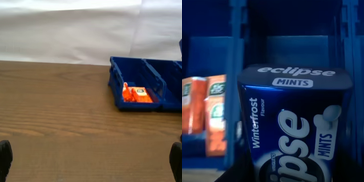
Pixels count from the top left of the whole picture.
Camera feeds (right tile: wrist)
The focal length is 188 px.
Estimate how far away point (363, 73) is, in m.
0.235
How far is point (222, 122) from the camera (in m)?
0.198
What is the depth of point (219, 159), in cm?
19.7
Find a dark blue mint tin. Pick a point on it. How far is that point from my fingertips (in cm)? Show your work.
Where the fingertips would meet: pixel (300, 145), depth: about 9.9 cm
Dark blue mint tin: pixel (296, 126), depth: about 6.4 cm
Forward = object depth - fingertip depth = 6.4 - 9.9 = -3.5 cm
Right of the fingertips: about -0.2 cm
Down from the fingertips: about -1.8 cm
Straight-line distance = sqrt(forward^2 + right^2 + down^2) = sqrt((-3.5)^2 + (-0.2)^2 + (-1.8)^2) = 3.9 cm
